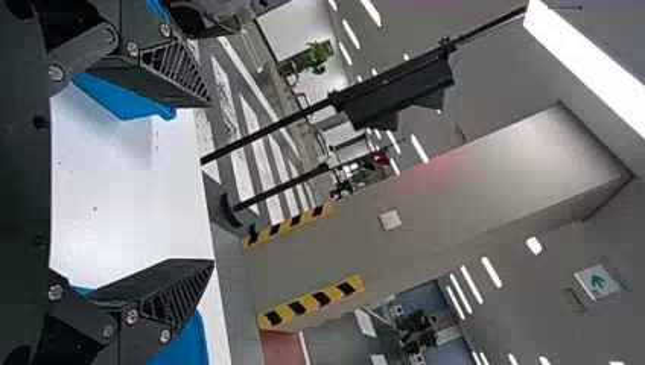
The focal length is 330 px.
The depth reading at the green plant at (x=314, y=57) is 7.57m.
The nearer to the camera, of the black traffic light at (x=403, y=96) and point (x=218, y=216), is the black traffic light at (x=403, y=96).
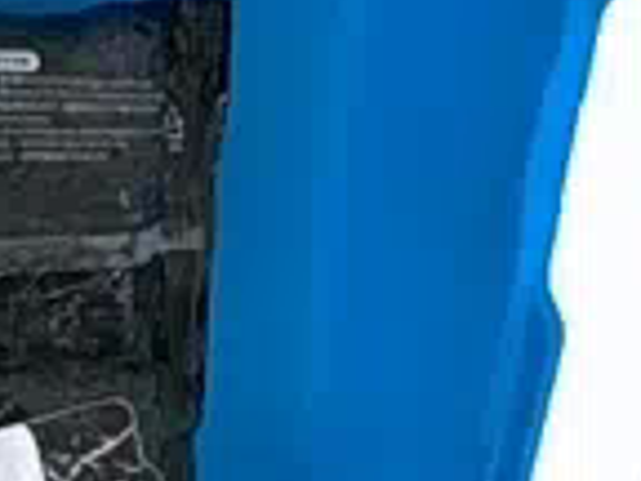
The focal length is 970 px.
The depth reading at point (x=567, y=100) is 0.24m.
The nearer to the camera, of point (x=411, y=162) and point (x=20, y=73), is point (x=20, y=73).
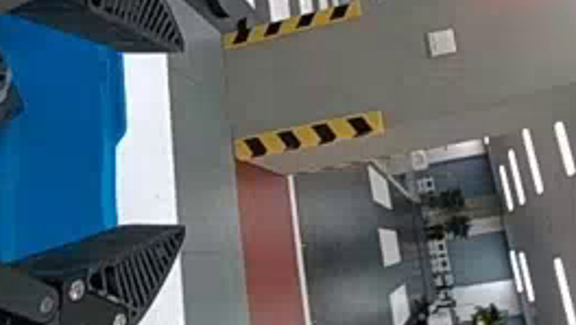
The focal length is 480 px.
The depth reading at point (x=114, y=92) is 0.36m.
